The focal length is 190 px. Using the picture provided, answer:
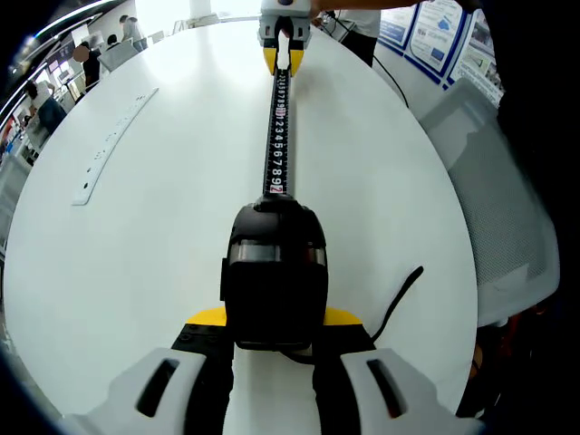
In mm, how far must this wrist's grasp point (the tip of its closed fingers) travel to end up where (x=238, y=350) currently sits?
59

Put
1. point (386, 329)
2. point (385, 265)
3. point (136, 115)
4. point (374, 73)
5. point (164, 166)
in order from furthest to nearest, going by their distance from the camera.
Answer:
point (374, 73)
point (136, 115)
point (164, 166)
point (385, 265)
point (386, 329)

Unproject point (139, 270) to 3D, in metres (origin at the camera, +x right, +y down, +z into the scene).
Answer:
(-0.137, 0.046, 0.142)

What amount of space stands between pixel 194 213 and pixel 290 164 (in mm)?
114

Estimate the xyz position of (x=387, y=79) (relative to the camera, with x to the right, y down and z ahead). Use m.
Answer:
(0.321, -0.436, 0.390)

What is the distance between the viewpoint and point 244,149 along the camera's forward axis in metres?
0.210

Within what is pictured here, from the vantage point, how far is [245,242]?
7.8cm

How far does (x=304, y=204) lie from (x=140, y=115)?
1.122 ft

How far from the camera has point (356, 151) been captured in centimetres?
22.7

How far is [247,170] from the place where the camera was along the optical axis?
0.647 feet

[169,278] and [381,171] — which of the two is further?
[381,171]

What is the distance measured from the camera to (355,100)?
0.295 metres

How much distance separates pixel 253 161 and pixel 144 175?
0.138 meters

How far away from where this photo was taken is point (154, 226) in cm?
16.2

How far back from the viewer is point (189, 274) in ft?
0.486

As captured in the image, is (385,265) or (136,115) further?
(136,115)

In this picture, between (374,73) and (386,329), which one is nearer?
(386,329)

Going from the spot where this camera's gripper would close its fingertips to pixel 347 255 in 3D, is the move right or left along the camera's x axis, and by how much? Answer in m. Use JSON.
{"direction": "right", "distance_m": 0.057}

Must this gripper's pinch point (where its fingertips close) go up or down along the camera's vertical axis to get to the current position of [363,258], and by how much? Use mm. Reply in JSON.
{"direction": "up", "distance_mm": 24}

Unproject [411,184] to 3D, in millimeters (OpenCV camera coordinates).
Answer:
(180, -53, 216)

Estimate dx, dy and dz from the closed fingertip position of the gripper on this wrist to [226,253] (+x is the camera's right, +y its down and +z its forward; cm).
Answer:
(-5.2, -3.2, 4.4)

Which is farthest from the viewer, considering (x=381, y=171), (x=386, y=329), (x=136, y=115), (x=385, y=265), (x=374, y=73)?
(x=374, y=73)

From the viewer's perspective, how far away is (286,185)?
181mm

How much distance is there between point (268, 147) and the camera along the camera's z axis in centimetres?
19.2

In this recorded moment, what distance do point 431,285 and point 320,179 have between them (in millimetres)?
180

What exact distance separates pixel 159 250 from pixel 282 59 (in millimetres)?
513

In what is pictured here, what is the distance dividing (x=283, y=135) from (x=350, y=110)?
0.170 m
